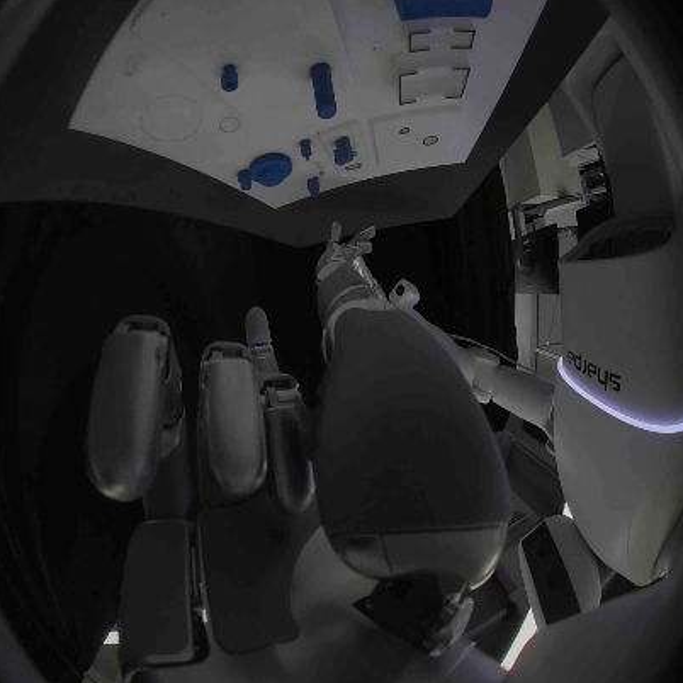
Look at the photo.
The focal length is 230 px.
<question>Estimate how far from the lens the spot at (x=496, y=180) is. I need it in feet.</question>
<answer>3.8 ft</answer>
<question>the spot at (x=194, y=141) or the spot at (x=479, y=225) nearer to camera</question>
<answer>The spot at (x=194, y=141)</answer>
<question>Given the spot at (x=479, y=260) and the spot at (x=192, y=191), return the one closer to the camera.</question>
<answer>The spot at (x=192, y=191)</answer>
<question>Roughly how far is the spot at (x=452, y=287) from the spot at (x=479, y=225) in the actual scene, in feet?</question>
<answer>1.3 ft</answer>
<question>Along the viewing direction, how far away is the spot at (x=452, y=287), in feet?</question>
<answer>4.4 ft</answer>
<question>What distance separates the spot at (x=454, y=228) from the camera, in feet?</question>
<answer>4.3 ft</answer>
<question>In three-dimensional space, how far apart are the spot at (x=192, y=191) and the spot at (x=479, y=260), in feet?</question>
<answer>5.0 ft</answer>
<question>What's the distance between the spot at (x=496, y=180) and the spot at (x=454, y=228), in feet?</question>
<answer>1.3 ft</answer>
